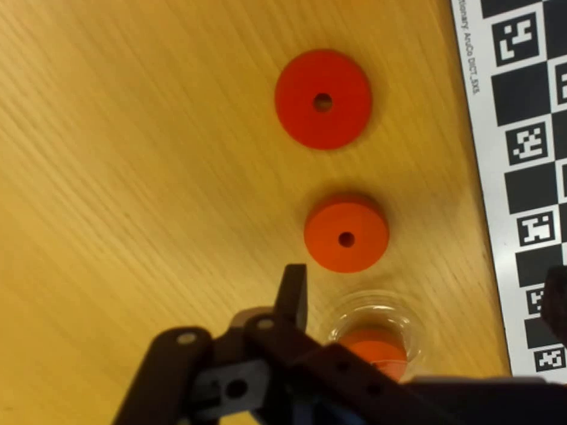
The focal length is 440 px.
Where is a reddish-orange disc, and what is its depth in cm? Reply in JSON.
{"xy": [321, 91], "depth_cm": 16.2}
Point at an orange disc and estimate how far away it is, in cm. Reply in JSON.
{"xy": [345, 227], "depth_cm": 18.7}
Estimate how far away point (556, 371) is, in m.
0.23
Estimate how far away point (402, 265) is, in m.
0.21
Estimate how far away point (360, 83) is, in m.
0.16
